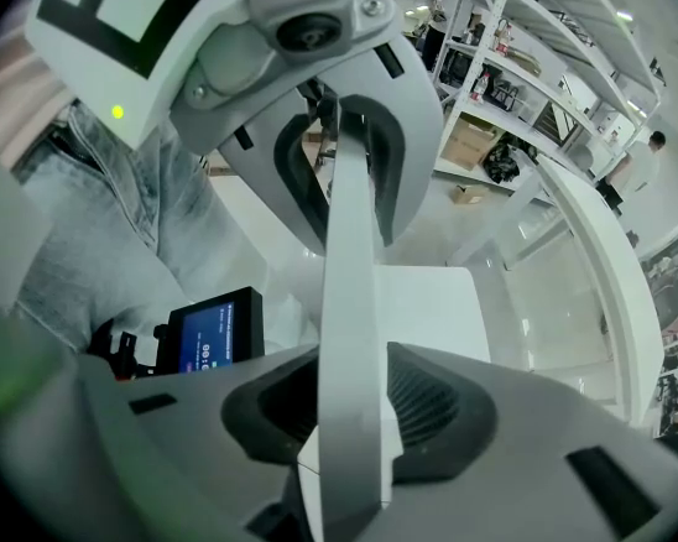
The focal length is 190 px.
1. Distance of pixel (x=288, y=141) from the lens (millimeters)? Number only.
89
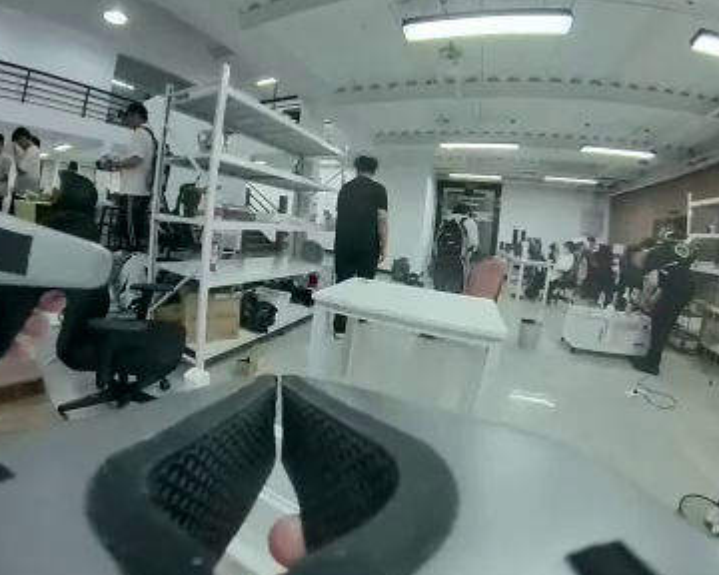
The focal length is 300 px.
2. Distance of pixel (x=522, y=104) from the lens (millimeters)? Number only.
3669
